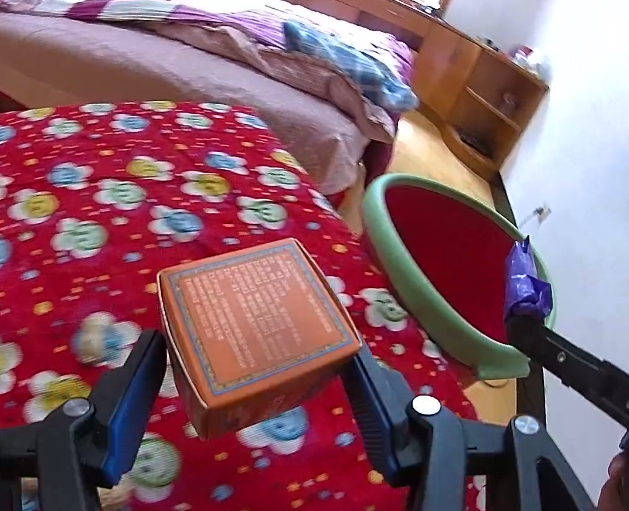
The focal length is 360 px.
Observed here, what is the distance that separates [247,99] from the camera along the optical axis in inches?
28.87

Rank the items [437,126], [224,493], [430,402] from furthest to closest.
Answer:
[437,126], [224,493], [430,402]

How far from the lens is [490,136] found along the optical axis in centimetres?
235.8

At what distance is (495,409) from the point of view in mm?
962

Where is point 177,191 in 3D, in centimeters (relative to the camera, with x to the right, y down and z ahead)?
(-11.2, -5.3, 27.9)

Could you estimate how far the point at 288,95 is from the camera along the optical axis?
760 millimetres

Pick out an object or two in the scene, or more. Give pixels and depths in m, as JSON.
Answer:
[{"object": "orange cardboard box", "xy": [254, 320], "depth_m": 0.096}]

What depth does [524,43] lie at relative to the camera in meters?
2.39

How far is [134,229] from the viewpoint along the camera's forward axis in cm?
23.4

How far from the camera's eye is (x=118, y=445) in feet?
0.21

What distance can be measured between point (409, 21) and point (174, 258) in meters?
3.02

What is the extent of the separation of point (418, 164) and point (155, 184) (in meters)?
1.91

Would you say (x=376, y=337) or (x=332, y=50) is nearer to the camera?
(x=376, y=337)

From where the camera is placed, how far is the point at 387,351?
242 mm

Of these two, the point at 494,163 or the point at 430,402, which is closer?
the point at 430,402

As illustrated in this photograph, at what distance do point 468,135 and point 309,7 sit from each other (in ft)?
5.52

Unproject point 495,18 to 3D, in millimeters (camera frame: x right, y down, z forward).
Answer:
(1708, -2031, 2393)

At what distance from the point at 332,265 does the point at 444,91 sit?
111.55 inches
